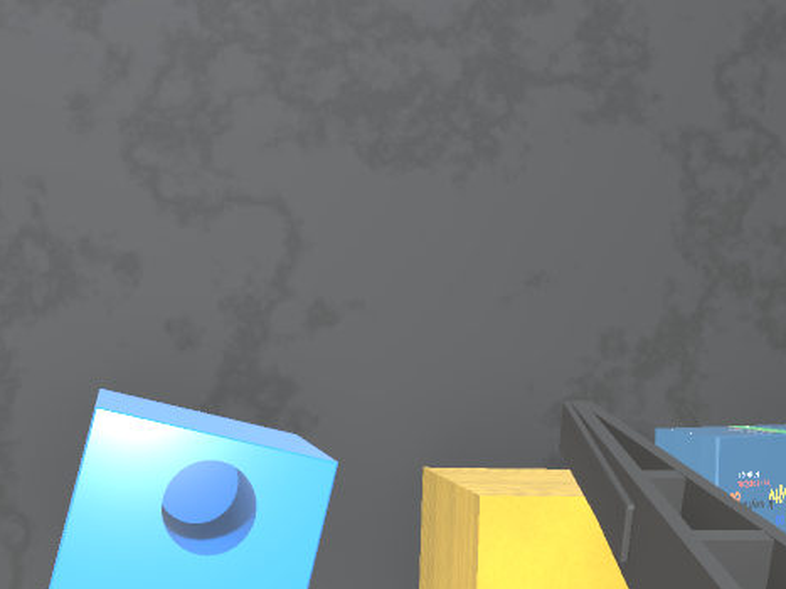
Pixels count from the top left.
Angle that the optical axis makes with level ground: 76 deg
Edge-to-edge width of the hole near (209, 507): 1.0 inches
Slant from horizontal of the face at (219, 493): 0 deg
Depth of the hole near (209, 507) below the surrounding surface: 1.7 inches
